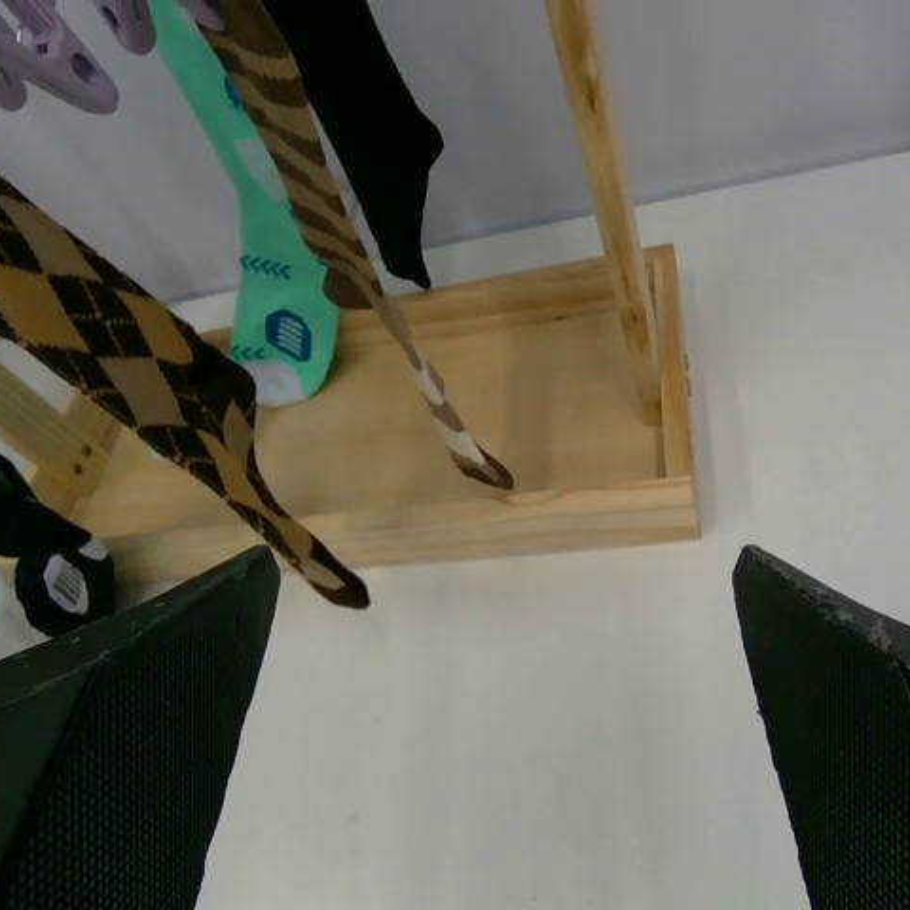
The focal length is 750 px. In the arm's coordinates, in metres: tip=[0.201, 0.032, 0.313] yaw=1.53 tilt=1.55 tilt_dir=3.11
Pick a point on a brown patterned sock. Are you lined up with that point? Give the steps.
Brown patterned sock: pixel (0, 266)
Where the gripper would land, going straight down: (676, 860)
Offset right in the picture ~ -0.187 m
Offset up in the picture ~ 0.144 m
Picture right, in the arm's axes = (cos(yaw), sin(yaw)) = (cos(1.53), sin(1.53)) = (0.041, 0.999)
Picture up, in the arm's axes = (-sin(yaw), cos(yaw)) = (-0.999, 0.041)
Move = offset right * picture right + offset up * picture up = -0.187 * (0.041, 0.999) + 0.144 * (-0.999, 0.041) = (-0.152, -0.181) m
New position = tip + move = (0.201, 0.032) + (-0.152, -0.181) = (0.049, -0.149) m
Length of the move = sqrt((-0.152)**2 + (-0.181)**2) = 0.236 m
Lined up (within 0.02 m)? 0.236 >= 0.02, so no
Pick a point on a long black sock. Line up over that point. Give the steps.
Long black sock: pixel (383, 141)
Where the gripper would land, going straight down: (676, 860)
Offset right in the picture ~ -0.116 m
Offset up in the picture ~ 0.392 m
Picture right, in the arm's axes = (cos(yaw), sin(yaw)) = (cos(1.53), sin(1.53)) = (0.041, 0.999)
Picture up, in the arm's axes = (-sin(yaw), cos(yaw)) = (-0.999, 0.041)
Move = offset right * picture right + offset up * picture up = -0.116 * (0.041, 0.999) + 0.392 * (-0.999, 0.041) = (-0.396, -0.100) m
New position = tip + move = (0.201, 0.032) + (-0.396, -0.100) = (-0.195, -0.068) m
Length of the move = sqrt((-0.396)**2 + (-0.100)**2) = 0.408 m
Lined up already (within 0.02 m)? 0.408 >= 0.02, so no
